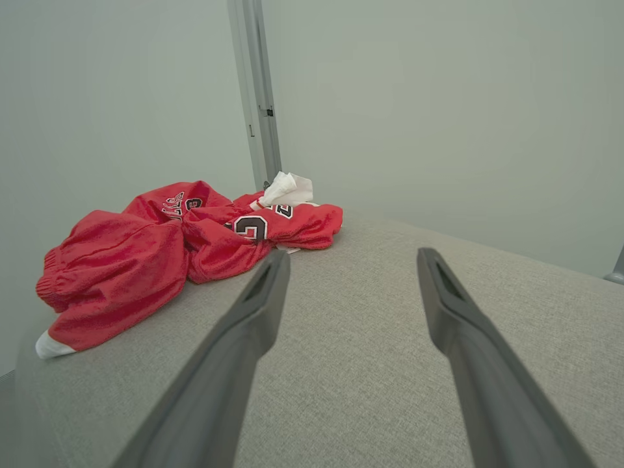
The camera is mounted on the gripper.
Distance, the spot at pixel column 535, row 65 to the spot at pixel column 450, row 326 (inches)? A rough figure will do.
roughly 26 in
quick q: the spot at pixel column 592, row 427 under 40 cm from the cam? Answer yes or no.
yes
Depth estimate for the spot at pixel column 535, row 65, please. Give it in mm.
roughly 533 mm
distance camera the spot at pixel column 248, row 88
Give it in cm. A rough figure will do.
roughly 97 cm
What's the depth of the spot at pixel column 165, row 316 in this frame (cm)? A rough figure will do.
roughly 37 cm
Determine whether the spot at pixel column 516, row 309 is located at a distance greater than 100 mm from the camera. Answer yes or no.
yes
